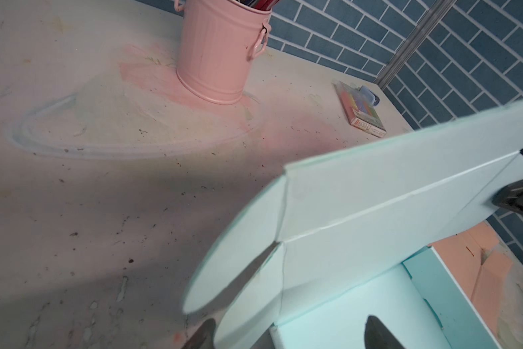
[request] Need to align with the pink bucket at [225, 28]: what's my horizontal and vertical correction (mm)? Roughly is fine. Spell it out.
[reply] left: sixty-seven millimetres; up: one hundred thirty-two millimetres
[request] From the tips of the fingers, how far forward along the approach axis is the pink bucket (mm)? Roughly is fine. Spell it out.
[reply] two hundred forty-one millimetres
